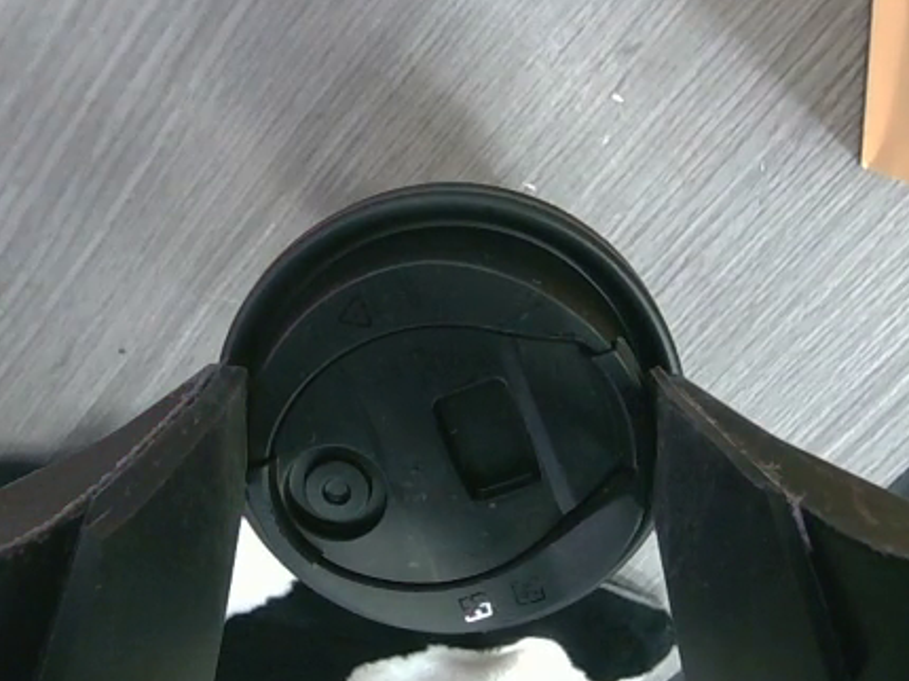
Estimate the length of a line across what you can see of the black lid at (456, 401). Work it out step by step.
Physical span ≈ 8.3 cm
Edges: (422, 186), (492, 627)
Span in pixels = sqrt((492 - 422)^2 + (627 - 186)^2) = 447 px
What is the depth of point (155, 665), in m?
0.10
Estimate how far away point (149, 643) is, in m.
0.10
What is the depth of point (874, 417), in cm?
28.3
